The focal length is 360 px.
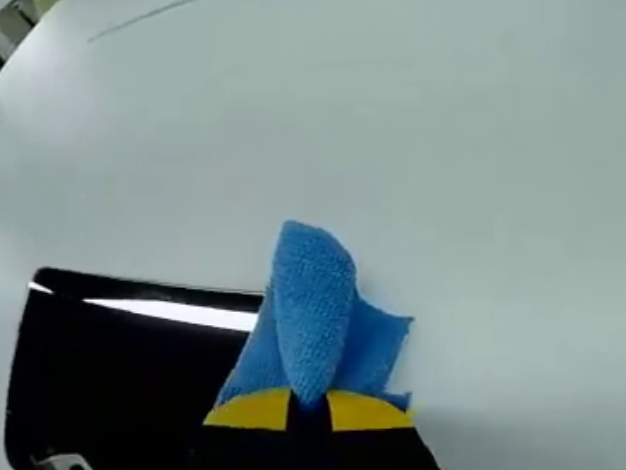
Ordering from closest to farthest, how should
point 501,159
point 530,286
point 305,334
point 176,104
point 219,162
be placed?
point 305,334, point 530,286, point 501,159, point 219,162, point 176,104

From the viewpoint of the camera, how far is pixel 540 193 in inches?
6.11

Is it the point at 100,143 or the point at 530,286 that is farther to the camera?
the point at 100,143

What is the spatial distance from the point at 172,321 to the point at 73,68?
1.311 ft

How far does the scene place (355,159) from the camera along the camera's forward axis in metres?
0.188

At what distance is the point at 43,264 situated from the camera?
217mm

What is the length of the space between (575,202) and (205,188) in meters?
0.204

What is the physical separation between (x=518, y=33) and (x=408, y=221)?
179 mm

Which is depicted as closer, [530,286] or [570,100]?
[530,286]

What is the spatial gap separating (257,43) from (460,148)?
0.181 meters

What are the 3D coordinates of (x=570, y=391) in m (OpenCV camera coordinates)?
(0.112, 0.067, 0.116)

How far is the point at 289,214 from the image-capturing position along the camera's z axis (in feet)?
0.600

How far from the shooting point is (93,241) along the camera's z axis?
21.2cm

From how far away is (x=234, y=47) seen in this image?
0.262 metres

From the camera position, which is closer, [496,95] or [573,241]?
[573,241]

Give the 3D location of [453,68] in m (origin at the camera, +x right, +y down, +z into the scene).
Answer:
(0.091, -0.105, 0.201)

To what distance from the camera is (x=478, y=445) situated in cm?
11.9

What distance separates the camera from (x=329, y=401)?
0.319 feet

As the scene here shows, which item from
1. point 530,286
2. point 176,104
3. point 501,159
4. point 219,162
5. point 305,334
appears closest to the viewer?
point 305,334

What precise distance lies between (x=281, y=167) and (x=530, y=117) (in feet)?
0.486

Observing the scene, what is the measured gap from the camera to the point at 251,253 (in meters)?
0.179

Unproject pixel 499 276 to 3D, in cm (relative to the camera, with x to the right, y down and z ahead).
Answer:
(8.3, 1.9, 14.5)
